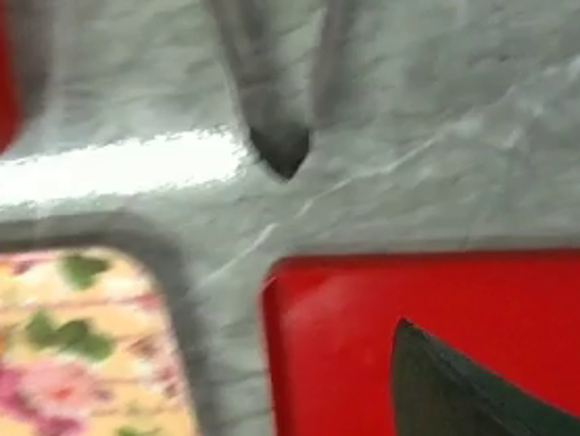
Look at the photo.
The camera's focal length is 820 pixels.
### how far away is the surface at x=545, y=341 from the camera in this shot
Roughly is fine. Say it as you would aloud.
thirty centimetres

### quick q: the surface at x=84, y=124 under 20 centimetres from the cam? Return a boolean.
false

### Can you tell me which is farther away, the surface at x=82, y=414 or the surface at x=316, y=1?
the surface at x=82, y=414

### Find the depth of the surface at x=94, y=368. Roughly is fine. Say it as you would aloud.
thirty-two centimetres

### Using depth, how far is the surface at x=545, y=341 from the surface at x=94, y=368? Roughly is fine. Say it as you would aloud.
seventeen centimetres

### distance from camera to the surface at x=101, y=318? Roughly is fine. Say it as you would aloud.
thirty-one centimetres

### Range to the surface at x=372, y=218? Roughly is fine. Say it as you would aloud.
twenty-nine centimetres

